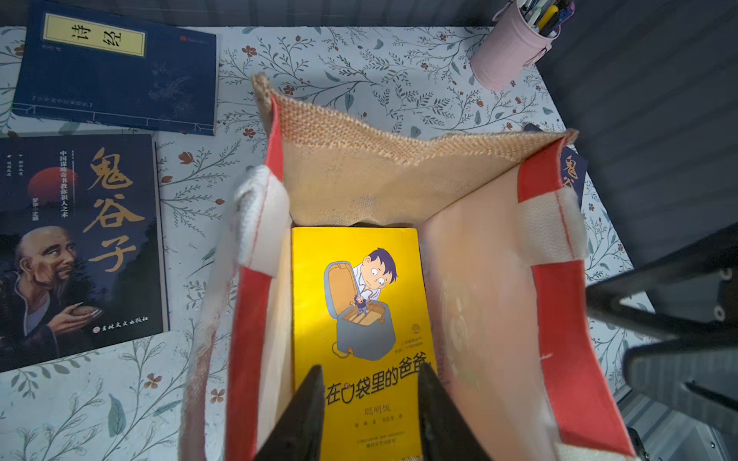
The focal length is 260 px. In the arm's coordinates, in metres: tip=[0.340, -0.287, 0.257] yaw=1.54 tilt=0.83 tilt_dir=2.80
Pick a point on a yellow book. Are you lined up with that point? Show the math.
Yellow book: at (359, 255)
Going straight down, the gripper lands at: (317, 343)
Error right in the picture ≈ 0.037 m
Error up in the picture ≈ 0.075 m
Picture right, in the arm's axes = (cos(yaw), sin(yaw)) = (cos(1.54), sin(1.54)) = (0.031, 1.000)
Picture up, in the arm's axes = (-sin(yaw), cos(yaw)) = (-1.000, 0.031)
Move = error right * picture right + error up * picture up = 0.037 * (0.031, 1.000) + 0.075 * (-1.000, 0.031) = (-0.074, 0.039) m
Target = tip + move = (0.340, -0.287) + (-0.074, 0.039) = (0.266, -0.248) m
Length of the move = sqrt((-0.074)^2 + 0.039^2) = 0.084 m
Lined up (within 0.02 m)? 0.084 >= 0.02, so no
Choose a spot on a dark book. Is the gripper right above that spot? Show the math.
Dark book: at (80, 247)
Going straight down, the gripper lands at: (317, 343)
Error right in the picture ≈ -0.227 m
Error up in the picture ≈ 0.084 m
Picture right, in the arm's axes = (cos(yaw), sin(yaw)) = (cos(1.54), sin(1.54)) = (0.031, 1.000)
Picture up, in the arm's axes = (-sin(yaw), cos(yaw)) = (-1.000, 0.031)
Move = error right * picture right + error up * picture up = -0.227 * (0.031, 1.000) + 0.084 * (-1.000, 0.031) = (-0.091, -0.224) m
Target = tip + move = (0.340, -0.287) + (-0.091, -0.224) = (0.249, -0.511) m
Length of the move = sqrt((-0.091)^2 + (-0.224)^2) = 0.242 m
Lined up (within 0.02 m)? 0.242 >= 0.02, so no
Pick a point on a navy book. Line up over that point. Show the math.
Navy book: at (115, 80)
Going straight down, the gripper lands at: (317, 343)
Error right in the picture ≈ -0.240 m
Error up in the picture ≈ 0.272 m
Picture right, in the arm's axes = (cos(yaw), sin(yaw)) = (cos(1.54), sin(1.54)) = (0.031, 1.000)
Picture up, in the arm's axes = (-sin(yaw), cos(yaw)) = (-1.000, 0.031)
Move = error right * picture right + error up * picture up = -0.240 * (0.031, 1.000) + 0.272 * (-1.000, 0.031) = (-0.279, -0.232) m
Target = tip + move = (0.340, -0.287) + (-0.279, -0.232) = (0.061, -0.519) m
Length of the move = sqrt((-0.279)^2 + (-0.232)^2) = 0.363 m
Lined up to begin with (within 0.02 m)? 0.363 >= 0.02, so no
